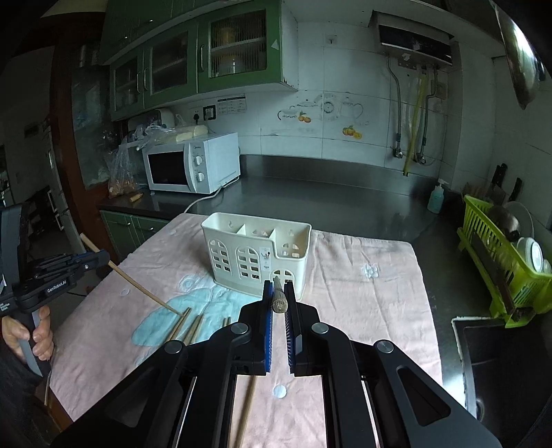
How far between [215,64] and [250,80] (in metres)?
0.226

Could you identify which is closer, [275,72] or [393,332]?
[393,332]

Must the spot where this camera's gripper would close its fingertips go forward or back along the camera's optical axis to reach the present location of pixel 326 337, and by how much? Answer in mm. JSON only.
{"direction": "back", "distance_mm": 57}

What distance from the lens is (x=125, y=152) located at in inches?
38.55

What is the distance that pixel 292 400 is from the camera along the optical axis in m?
0.236

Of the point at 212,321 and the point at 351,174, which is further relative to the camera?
the point at 351,174

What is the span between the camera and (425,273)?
462 mm

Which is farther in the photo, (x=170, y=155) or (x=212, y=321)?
(x=170, y=155)

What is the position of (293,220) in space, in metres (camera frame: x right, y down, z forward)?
(0.062, -0.046, 0.707)

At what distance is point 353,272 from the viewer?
46.7 centimetres

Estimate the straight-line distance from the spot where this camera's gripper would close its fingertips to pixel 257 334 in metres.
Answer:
0.051

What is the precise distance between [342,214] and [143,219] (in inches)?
34.65

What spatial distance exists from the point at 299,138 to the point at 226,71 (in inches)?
19.76

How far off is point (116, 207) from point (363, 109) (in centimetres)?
137.5

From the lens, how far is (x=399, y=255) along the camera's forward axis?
502 mm

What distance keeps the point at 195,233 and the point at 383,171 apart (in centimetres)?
91.1

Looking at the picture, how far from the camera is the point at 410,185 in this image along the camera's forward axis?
3.027ft

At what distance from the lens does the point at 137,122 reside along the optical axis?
3.300ft

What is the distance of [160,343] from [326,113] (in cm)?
108.9

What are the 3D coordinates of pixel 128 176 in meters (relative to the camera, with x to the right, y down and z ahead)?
(-0.864, -0.340, 1.002)

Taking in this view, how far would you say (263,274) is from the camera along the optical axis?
38.0cm

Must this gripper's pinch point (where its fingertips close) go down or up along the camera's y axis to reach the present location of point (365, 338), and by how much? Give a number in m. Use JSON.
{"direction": "down", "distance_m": 0.146}

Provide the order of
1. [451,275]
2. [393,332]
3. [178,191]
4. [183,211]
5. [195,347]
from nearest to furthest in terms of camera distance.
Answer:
[195,347] < [393,332] < [451,275] < [183,211] < [178,191]

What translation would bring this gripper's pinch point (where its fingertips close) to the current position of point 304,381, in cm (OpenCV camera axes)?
(4.3, 18.4, 13.3)

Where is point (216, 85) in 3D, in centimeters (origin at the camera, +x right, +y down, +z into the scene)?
(-23.3, -59.5, 67.2)

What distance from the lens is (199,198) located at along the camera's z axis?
89.3cm

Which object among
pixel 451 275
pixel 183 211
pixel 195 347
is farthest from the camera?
pixel 183 211
